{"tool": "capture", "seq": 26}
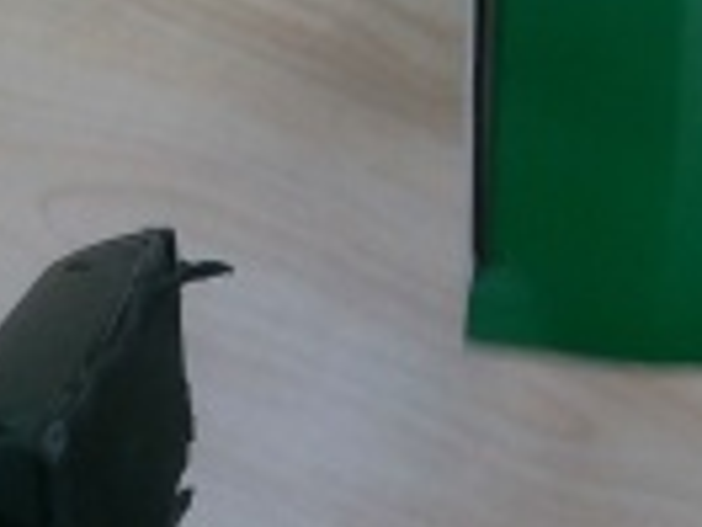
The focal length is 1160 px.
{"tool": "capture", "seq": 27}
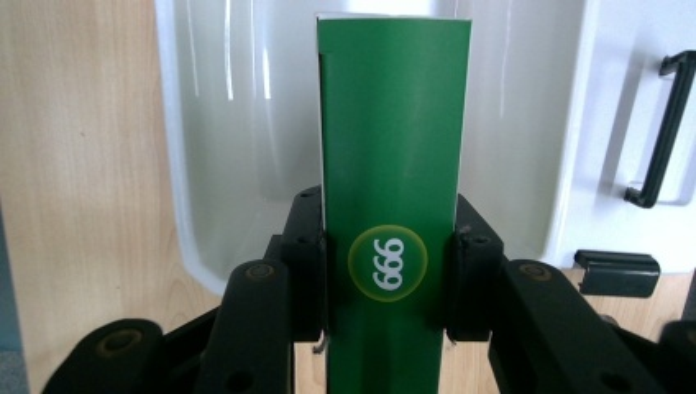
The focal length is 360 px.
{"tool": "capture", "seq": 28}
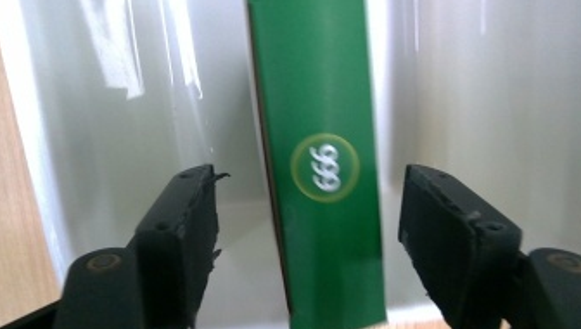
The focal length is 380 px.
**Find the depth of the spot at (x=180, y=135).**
approximately 22.6 cm

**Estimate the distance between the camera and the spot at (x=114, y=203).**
approximately 21.2 cm

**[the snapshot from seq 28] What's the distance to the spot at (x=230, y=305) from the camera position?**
approximately 25.5 cm

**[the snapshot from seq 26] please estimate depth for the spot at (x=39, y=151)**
approximately 24.3 cm

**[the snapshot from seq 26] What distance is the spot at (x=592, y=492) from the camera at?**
approximately 24.8 cm

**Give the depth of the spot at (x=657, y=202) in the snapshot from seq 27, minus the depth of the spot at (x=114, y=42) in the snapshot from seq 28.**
6.8 cm

